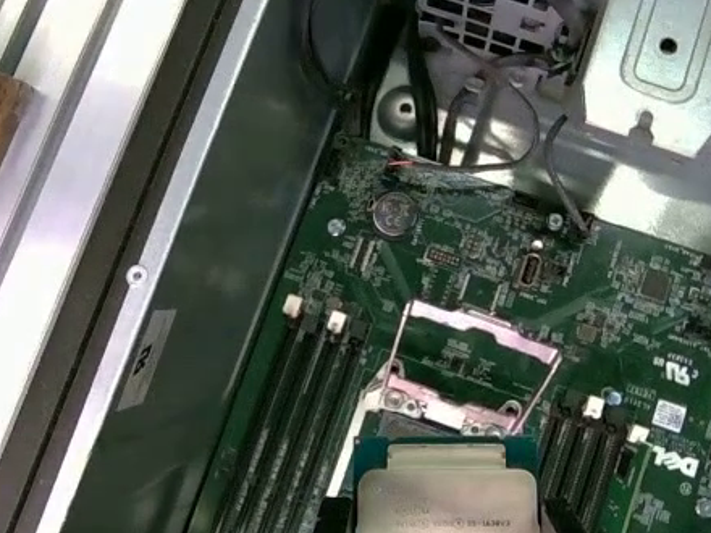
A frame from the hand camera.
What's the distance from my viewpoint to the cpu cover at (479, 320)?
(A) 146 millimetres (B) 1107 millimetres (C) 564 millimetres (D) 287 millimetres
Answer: (D) 287 millimetres
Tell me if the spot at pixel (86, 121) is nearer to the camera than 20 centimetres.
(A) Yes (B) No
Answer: (B) No
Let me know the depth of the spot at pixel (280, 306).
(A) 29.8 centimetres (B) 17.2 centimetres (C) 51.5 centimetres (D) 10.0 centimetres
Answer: (A) 29.8 centimetres
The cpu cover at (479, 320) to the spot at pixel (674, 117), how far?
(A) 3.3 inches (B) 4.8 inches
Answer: (B) 4.8 inches
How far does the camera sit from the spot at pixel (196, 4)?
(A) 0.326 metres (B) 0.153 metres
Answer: (B) 0.153 metres
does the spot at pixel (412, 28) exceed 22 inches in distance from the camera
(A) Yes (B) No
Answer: (B) No
